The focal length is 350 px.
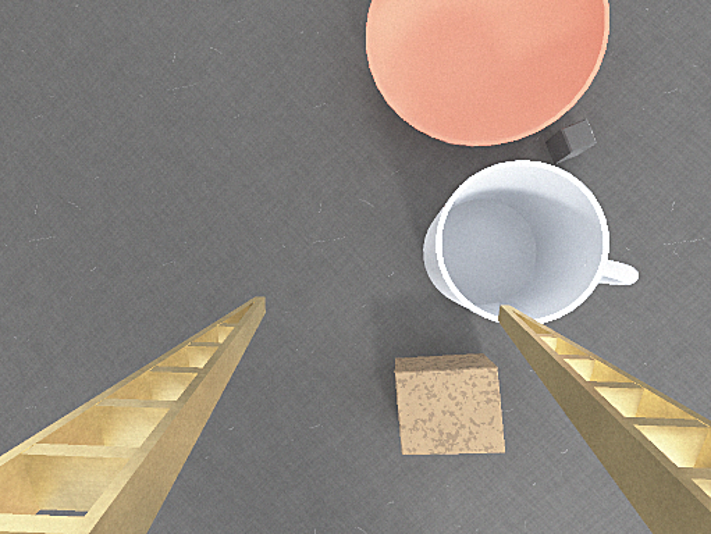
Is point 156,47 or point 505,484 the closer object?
point 505,484

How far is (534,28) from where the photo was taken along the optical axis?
0.28m

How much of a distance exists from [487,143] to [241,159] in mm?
207

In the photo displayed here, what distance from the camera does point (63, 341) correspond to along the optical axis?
1.095 feet

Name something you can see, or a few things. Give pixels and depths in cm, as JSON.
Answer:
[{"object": "mug", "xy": [521, 242], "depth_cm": 28.3}, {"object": "bowl", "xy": [484, 63], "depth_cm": 28.8}, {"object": "block", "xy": [571, 141], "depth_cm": 25.6}, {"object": "box", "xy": [448, 405], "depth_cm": 25.1}]

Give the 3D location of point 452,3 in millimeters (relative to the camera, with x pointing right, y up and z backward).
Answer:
(80, 216, -288)

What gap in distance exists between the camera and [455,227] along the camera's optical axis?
28.9cm

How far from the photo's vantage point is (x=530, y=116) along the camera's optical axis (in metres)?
0.27

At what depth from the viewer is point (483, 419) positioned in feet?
0.81

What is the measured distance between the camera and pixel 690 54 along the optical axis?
27.4 centimetres

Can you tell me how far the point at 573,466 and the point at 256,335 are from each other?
0.28 meters

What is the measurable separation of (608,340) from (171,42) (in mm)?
456

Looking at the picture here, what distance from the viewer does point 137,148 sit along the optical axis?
0.33m

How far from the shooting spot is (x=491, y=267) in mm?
286

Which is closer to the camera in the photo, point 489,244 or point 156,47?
point 489,244

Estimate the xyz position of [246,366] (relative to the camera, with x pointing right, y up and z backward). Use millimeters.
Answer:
(-96, -88, -313)

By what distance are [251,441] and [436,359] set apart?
17.9 centimetres
